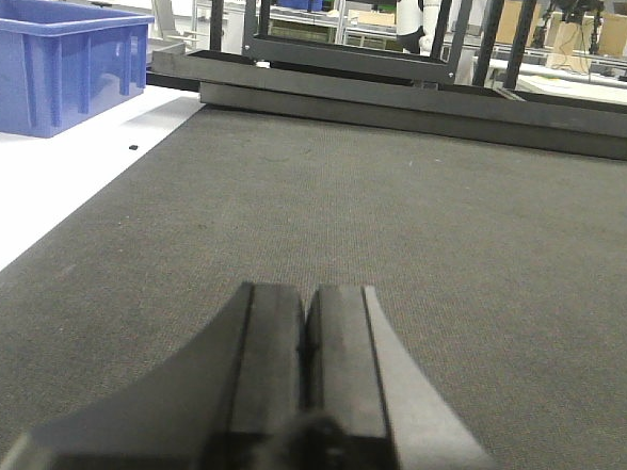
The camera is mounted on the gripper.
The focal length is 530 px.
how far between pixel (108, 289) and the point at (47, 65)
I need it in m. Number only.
0.51
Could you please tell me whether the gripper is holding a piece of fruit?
No, it isn't.
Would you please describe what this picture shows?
A gripper's closed fingers point over a mostly empty dark grey surface, with a blue plastic container at the left and metal framing and cluttered work surfaces in the background.
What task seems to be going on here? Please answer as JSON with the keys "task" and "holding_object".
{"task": "unclear; the gripper is closed above an empty grey surface", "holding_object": false}
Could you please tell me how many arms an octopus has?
An octopus has eight arms.
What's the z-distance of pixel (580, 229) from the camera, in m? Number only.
0.63
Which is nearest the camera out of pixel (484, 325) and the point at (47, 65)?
pixel (484, 325)
